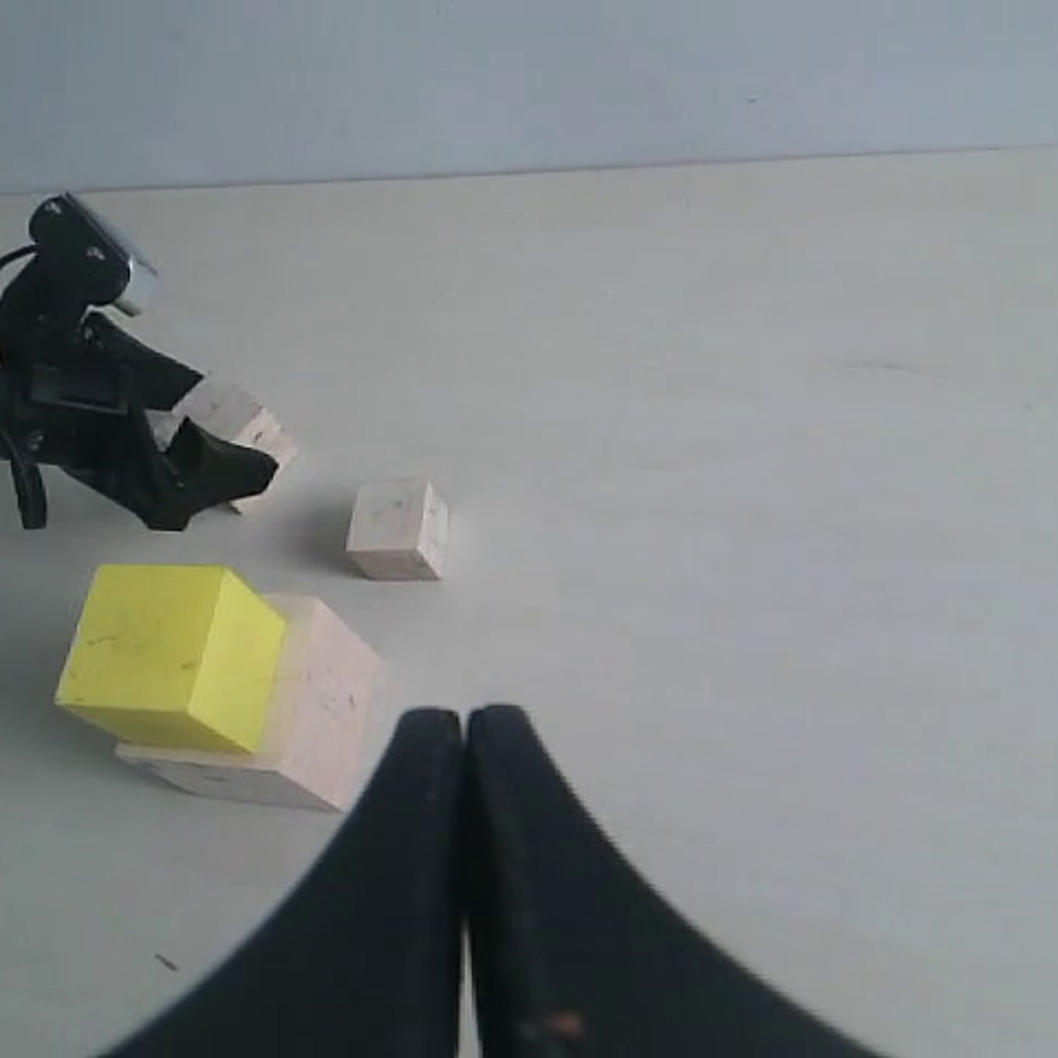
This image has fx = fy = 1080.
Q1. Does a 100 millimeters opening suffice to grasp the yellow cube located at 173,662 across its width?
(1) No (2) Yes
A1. 2

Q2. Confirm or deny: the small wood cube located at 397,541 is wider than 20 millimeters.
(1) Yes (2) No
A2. 1

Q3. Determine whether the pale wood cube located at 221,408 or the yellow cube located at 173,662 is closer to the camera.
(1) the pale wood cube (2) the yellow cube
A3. 2

